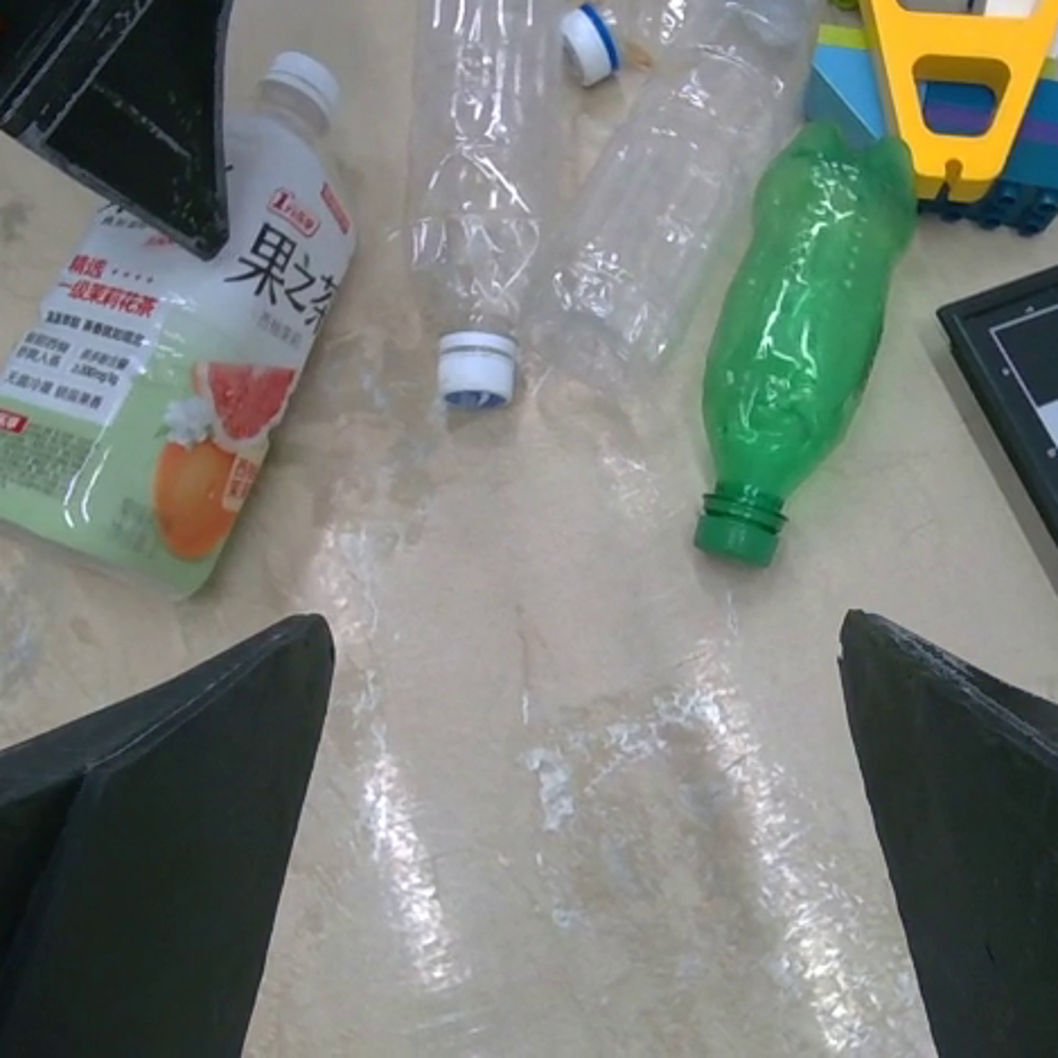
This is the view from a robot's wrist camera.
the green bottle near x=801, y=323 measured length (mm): 153
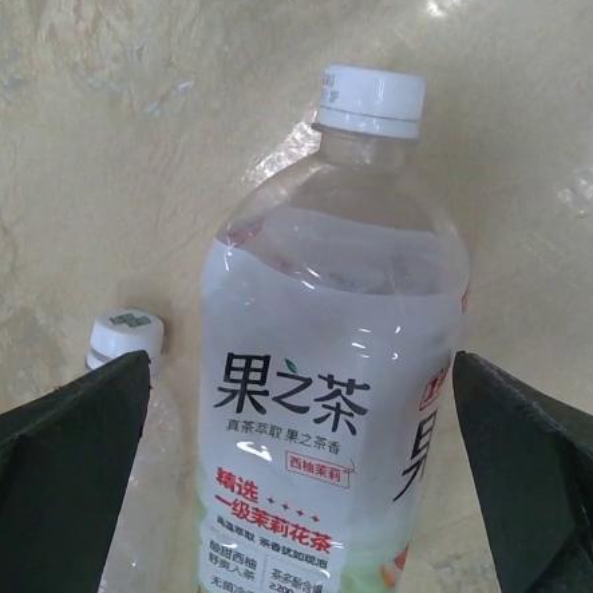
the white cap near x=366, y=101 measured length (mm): 27
